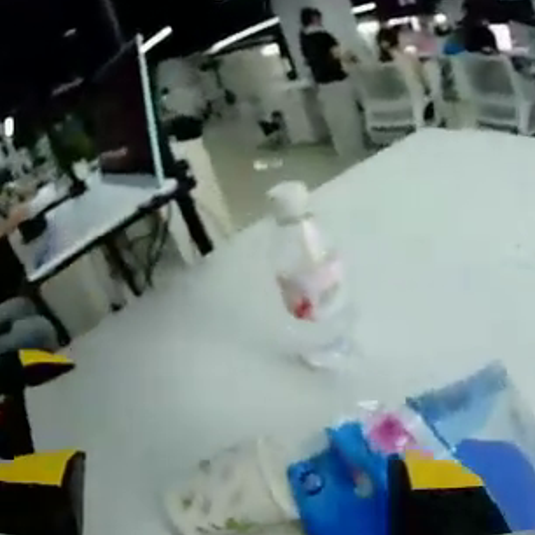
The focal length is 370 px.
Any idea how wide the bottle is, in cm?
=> ~5.6 cm
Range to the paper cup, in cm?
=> ~20.4 cm
